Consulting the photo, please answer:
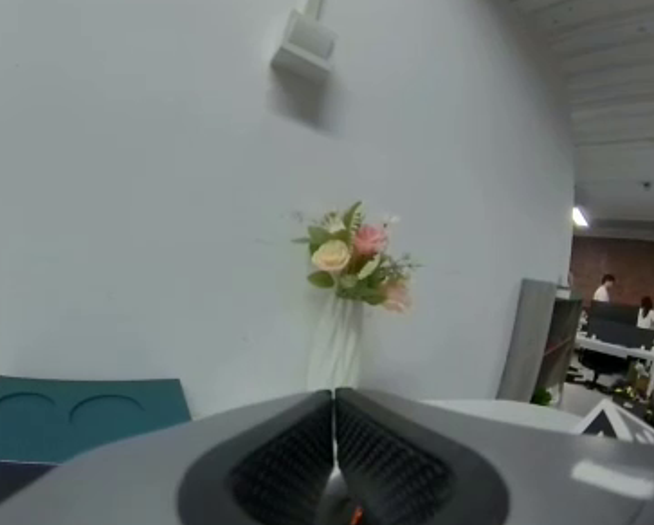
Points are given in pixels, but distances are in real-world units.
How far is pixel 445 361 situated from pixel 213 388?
550 mm

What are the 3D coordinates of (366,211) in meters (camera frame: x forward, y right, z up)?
(0.462, 0.069, 0.087)

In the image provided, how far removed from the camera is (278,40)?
1.064 feet

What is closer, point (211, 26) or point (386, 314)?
point (211, 26)

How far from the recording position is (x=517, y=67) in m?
0.82

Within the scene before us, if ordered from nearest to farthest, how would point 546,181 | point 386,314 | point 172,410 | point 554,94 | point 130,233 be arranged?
point 172,410, point 130,233, point 386,314, point 546,181, point 554,94

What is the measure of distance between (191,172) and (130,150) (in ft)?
0.26

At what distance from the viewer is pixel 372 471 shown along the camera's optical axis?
81 millimetres

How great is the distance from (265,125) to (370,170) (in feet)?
0.64

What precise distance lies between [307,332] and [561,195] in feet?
4.91

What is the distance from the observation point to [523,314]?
0.84 metres

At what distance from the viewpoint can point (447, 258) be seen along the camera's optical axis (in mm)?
597

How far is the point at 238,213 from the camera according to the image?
349 mm

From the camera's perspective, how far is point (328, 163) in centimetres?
41.5

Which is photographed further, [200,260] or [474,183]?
[474,183]

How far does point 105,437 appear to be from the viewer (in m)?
0.18

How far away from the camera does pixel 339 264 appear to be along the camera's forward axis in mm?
287

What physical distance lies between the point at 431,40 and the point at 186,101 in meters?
0.59

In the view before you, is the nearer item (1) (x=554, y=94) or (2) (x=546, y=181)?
(2) (x=546, y=181)

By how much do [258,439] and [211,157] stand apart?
1.116 feet

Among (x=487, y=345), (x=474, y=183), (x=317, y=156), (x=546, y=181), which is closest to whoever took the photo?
(x=317, y=156)

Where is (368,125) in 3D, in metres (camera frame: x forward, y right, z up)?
(0.449, 0.074, 0.243)

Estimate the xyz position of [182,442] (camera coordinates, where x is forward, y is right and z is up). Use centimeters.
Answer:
(6.5, -4.2, -5.3)
